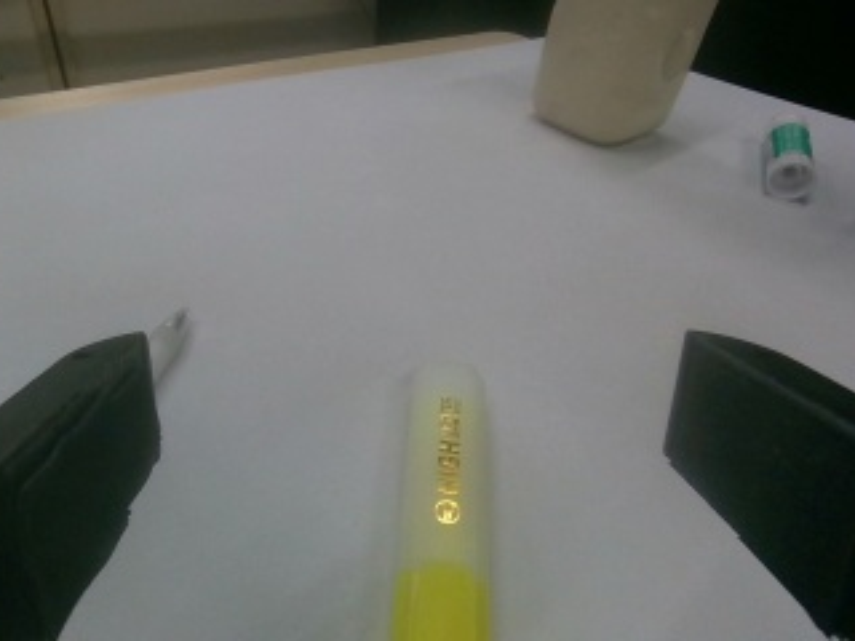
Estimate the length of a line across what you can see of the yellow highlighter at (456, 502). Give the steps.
Real span ≈ 2.6 cm
Endpoints: (402, 502), (487, 502)
Apparent span = 487 − 402 = 85 px
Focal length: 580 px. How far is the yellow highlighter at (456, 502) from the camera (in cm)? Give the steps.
Depth = focal length × real span / apparent span = 580 × 2.6 / 85 = 17.7 cm
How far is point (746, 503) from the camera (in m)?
0.08
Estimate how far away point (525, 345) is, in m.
0.24
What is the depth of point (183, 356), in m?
0.22
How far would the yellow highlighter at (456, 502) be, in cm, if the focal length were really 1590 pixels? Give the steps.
Depth = focal length × real span / apparent span = 1590 × 2.6 / 85 = 48.6 cm
